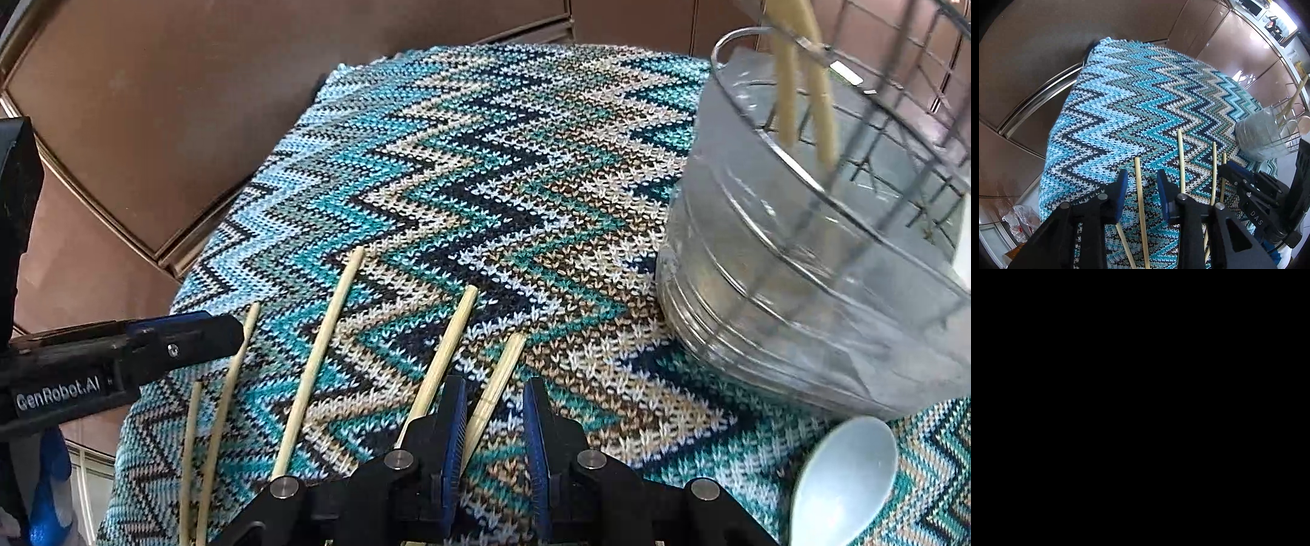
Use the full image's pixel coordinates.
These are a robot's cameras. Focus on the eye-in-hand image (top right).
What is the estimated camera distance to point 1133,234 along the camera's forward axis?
0.11m

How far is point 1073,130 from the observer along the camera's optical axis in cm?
13.3

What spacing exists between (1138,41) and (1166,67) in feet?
0.31

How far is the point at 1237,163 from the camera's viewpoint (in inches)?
7.14

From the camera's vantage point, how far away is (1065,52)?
0.522 feet

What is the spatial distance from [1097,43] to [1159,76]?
150mm

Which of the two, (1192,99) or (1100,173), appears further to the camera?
(1192,99)

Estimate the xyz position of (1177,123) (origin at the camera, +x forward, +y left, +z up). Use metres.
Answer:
(0.171, -0.048, 0.022)

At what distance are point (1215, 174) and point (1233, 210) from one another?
86mm

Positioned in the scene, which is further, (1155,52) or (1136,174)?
(1155,52)

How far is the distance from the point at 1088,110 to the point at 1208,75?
0.26 meters

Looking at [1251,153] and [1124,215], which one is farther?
[1251,153]

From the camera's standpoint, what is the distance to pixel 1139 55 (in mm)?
203

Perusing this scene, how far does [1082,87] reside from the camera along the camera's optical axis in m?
0.15

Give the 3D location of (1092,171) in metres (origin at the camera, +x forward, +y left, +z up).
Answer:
(0.125, 0.054, -0.034)

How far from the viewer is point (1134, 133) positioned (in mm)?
151

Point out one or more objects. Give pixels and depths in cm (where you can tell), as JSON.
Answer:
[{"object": "zigzag knitted cloth", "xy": [1124, 103], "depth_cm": 16.1}, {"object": "pink spoon", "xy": [1305, 124]}]

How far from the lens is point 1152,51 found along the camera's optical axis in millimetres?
216
